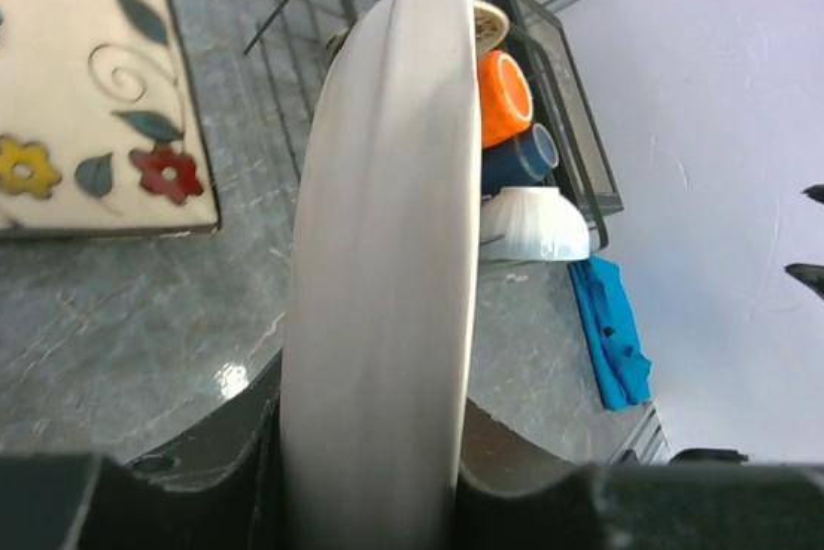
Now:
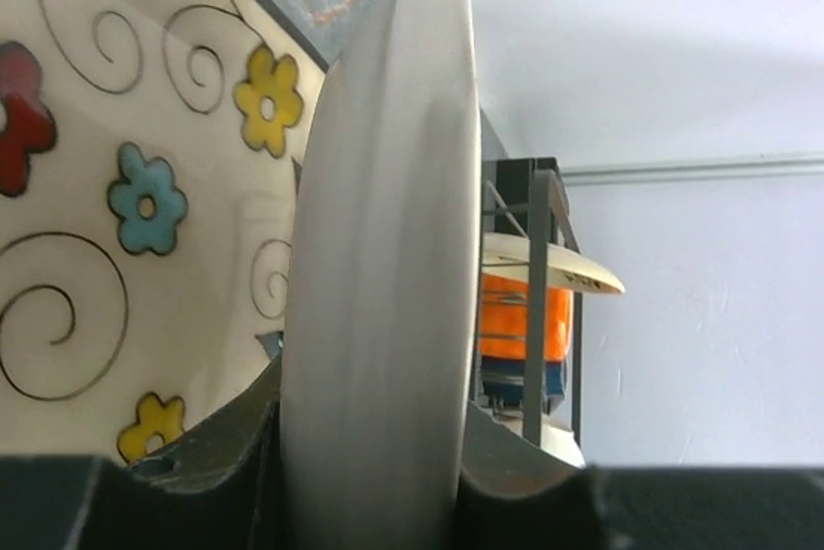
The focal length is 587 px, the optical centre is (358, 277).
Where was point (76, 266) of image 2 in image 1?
out of view
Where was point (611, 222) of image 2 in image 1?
[618, 23]
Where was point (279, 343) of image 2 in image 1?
[141, 118]
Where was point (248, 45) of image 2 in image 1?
out of view
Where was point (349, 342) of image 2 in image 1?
moved
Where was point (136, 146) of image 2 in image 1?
out of view
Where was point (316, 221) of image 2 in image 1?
moved
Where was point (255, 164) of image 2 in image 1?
out of view
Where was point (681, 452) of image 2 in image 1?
[776, 217]
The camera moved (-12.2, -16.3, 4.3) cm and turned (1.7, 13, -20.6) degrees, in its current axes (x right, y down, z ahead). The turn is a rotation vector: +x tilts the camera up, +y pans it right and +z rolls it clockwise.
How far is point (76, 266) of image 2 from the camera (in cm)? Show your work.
Match in image 1: out of view, so can't triangulate
Depth by eye ≈ 16.7 cm
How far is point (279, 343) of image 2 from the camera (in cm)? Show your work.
Match in image 1: (141, 118)
Lens distortion: small
Corrected for the turn = (141, 118) rotated by (-1.7, -13, 20.6) degrees = (57, 23)
Parallax in y = 23 - 343 = -320 px
Pixels from centre = 23 - 277 = -254 px
Depth = (focal length · move down - pixels from centre · move ahead) / parallax = (587 · (-16.3) - (-254) · 4.3) / (-320) = (-9568.1 - (-1092.2)) / (-320) = -8475.9 / (-320) = 26.5 cm
